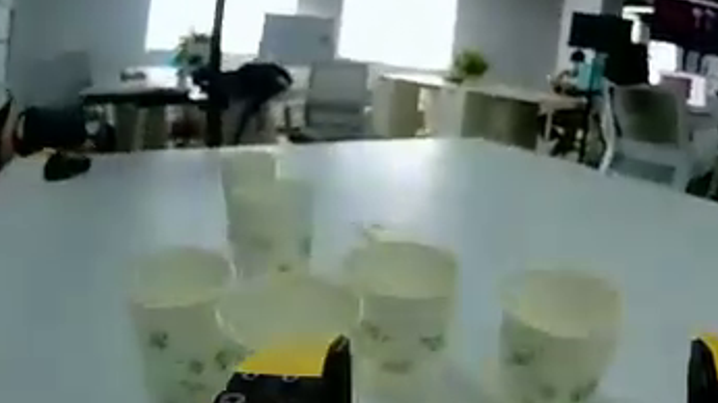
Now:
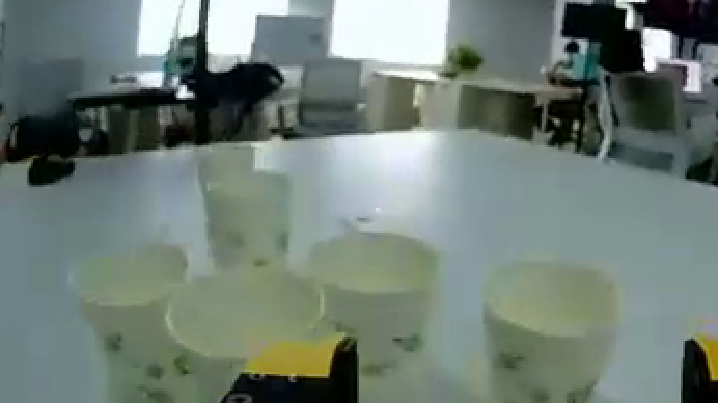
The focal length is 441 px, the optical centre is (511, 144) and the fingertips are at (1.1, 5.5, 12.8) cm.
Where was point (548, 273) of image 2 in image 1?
[551, 280]
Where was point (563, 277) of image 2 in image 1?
[565, 284]
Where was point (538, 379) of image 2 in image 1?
[546, 375]
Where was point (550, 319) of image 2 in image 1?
[556, 321]
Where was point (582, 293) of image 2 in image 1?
[583, 299]
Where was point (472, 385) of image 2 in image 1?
[484, 383]
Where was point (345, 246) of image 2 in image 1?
[375, 254]
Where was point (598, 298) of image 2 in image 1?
[601, 303]
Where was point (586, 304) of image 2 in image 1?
[587, 308]
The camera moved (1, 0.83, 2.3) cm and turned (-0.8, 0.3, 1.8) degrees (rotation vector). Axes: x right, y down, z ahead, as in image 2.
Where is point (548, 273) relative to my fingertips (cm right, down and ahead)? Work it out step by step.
In image 1: (551, 280)
Lens distortion: small
Without the rotation = (551, 280) rotated by (0.8, -0.3, -1.8) degrees = (553, 272)
Disparity in x = 553 - 548 = 5 px, too small to triangulate
Depth by eye ~ 22.3 cm
Right of the camera ~ 1.9 cm
Down from the camera ~ 6.7 cm
Offset = (right, down, depth) - fingertips = (1.9, 6.7, 22.3) - (1.1, 5.5, 12.8) = (0.8, 1.2, 9.5) cm
Between the fingers? no
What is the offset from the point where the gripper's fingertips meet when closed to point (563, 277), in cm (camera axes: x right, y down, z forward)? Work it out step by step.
In image 1: (565, 284)
Lens distortion: too large to triangulate
Depth by eye ~ 22.1 cm
Right of the camera ~ 2.7 cm
Down from the camera ~ 6.9 cm
Offset = (right, down, depth) - fingertips = (2.7, 6.9, 22.1) - (1.1, 5.5, 12.8) = (1.6, 1.4, 9.3) cm
Between the fingers? no
